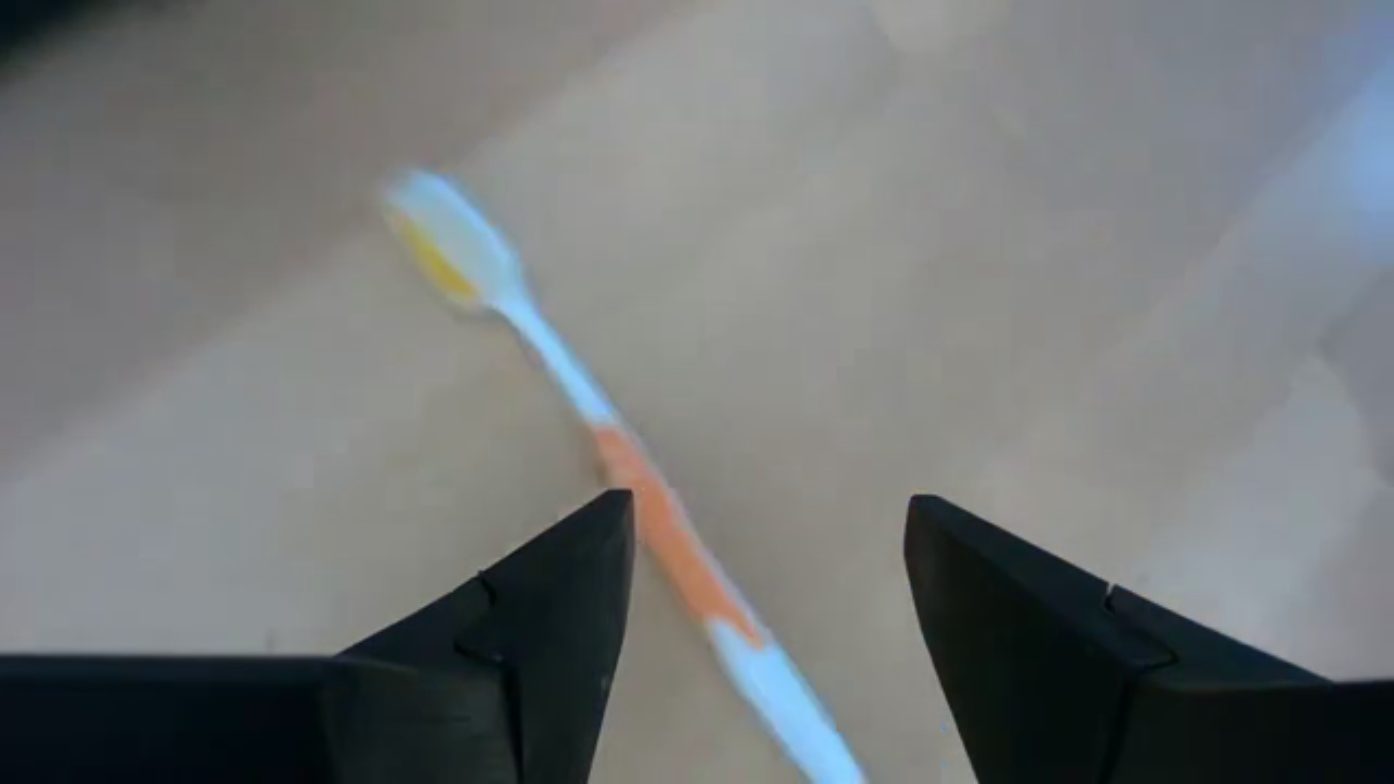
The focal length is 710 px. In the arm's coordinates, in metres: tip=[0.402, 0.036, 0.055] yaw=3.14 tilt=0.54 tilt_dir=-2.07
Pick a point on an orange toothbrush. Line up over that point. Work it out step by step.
Orange toothbrush: at (656, 523)
Where the gripper would land: (681, 509)
Error right in the image ≈ -0.005 m
Error up in the image ≈ -0.003 m
Image right, in the arm's axes = (cos(yaw), sin(yaw)) = (cos(3.14), sin(3.14)) = (-1.000, 0.002)
Image up, in the arm's axes = (-sin(yaw), cos(yaw)) = (-0.002, -1.000)
Move = error right × image right + error up × image up = -0.005 × (-1.000, 0.002) + (-0.003) × (-0.002, -1.000) = (0.005, 0.003) m
Target = tip + move = (0.402, 0.036) + (0.005, 0.003) = (0.407, 0.039) m
Length of the move = √(0.005² + 0.003²) = 0.006 m
Lined up already (within 0.02 m)? 0.006 < 0.02, so yes
